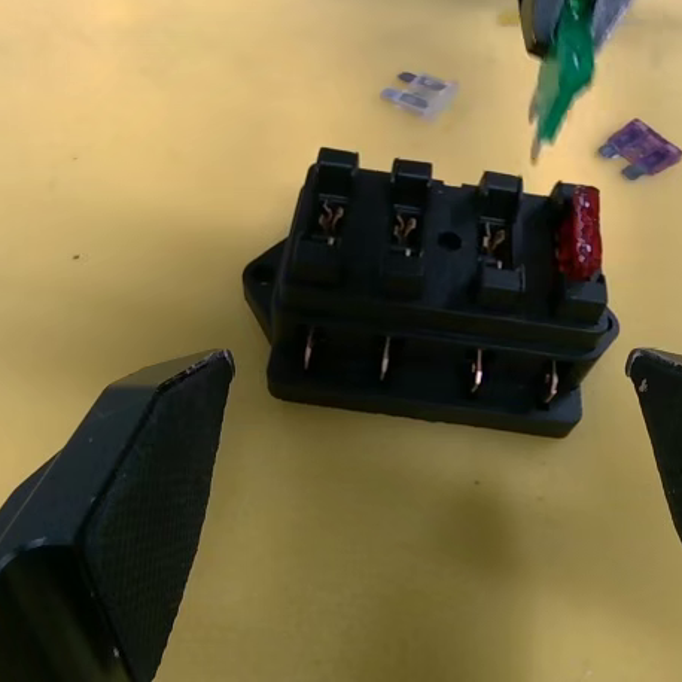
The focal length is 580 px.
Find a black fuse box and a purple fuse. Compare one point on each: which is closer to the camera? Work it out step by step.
Black fuse box: at (437, 288), depth ≈ 11.3 cm
Purple fuse: at (641, 145), depth ≈ 17.8 cm
Depths: 11.3 < 17.8
Closer: black fuse box
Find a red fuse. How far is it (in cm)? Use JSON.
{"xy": [577, 233], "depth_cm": 11.4}
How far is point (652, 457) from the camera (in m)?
0.123
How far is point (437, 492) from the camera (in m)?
0.116
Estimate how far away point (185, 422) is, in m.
0.082
